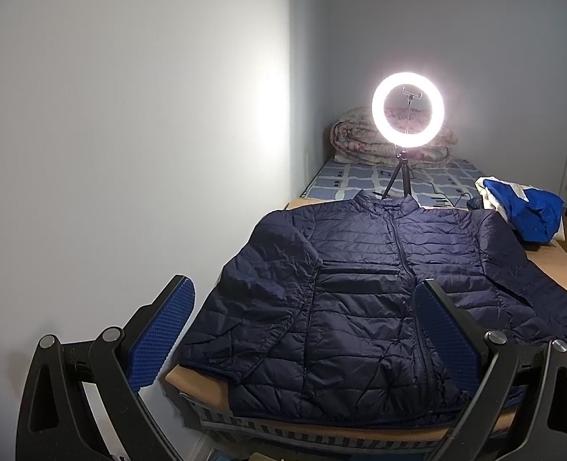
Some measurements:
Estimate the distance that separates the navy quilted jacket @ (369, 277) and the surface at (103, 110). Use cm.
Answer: Approx. 52.5 cm
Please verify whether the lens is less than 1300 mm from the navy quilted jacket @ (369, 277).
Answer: Yes
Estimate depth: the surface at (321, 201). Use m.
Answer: Approx. 0.940 m
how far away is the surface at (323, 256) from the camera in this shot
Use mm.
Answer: Approx. 588 mm
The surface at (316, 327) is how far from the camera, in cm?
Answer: Approx. 41.8 cm
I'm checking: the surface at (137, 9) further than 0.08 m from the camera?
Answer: Yes
